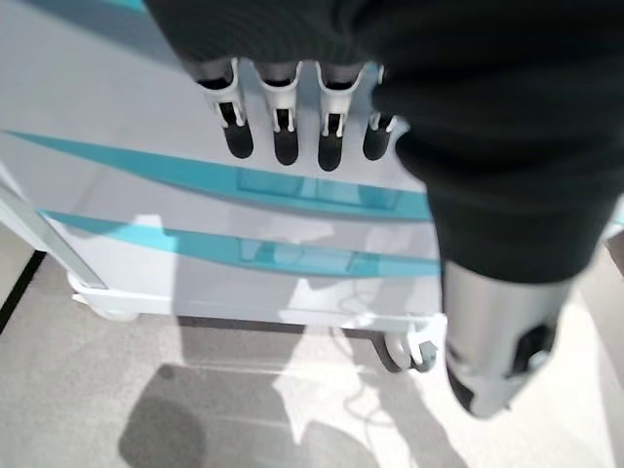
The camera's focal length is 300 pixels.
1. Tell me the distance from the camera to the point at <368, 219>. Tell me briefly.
Close to 228 mm.
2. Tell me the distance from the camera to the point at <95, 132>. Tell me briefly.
Roughly 177 mm from the viewpoint.
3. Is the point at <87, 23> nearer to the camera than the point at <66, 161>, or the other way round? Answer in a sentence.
The point at <87, 23> is closer to the camera.
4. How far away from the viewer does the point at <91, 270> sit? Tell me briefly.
322 mm.
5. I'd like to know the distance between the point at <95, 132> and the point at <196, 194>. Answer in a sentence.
It comes to 66 mm.
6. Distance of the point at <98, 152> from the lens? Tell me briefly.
Roughly 189 mm from the viewpoint.
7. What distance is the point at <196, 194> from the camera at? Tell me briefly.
Maybe 215 mm.
